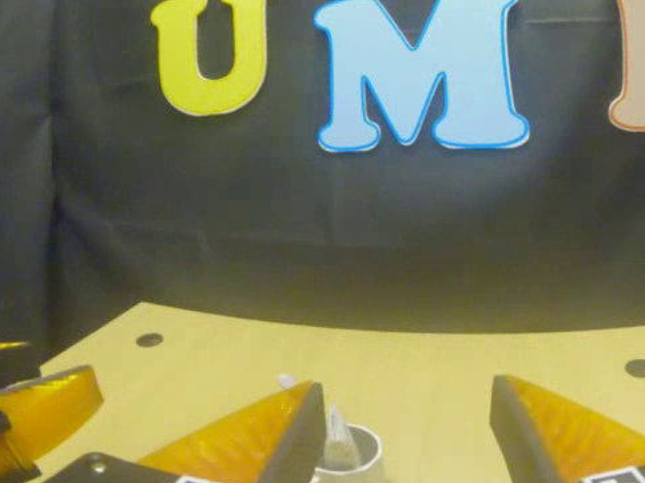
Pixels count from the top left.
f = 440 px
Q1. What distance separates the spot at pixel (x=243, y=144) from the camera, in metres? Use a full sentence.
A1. The camera sees the spot at pixel (x=243, y=144) at a depth of 0.799 metres.

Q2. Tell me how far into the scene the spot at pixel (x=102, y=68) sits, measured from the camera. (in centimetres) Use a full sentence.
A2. The range from the camera to the spot at pixel (x=102, y=68) is 90.1 centimetres.

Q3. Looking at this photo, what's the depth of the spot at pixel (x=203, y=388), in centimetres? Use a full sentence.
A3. From where the picture was taken, the spot at pixel (x=203, y=388) is about 60.1 centimetres away.

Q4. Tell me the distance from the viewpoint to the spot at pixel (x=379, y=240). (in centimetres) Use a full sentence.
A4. Relative to the camera, the spot at pixel (x=379, y=240) sits at a depth of 73.5 centimetres.

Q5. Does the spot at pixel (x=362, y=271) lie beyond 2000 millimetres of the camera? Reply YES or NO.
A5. NO.

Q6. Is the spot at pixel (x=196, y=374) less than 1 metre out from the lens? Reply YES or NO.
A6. YES.

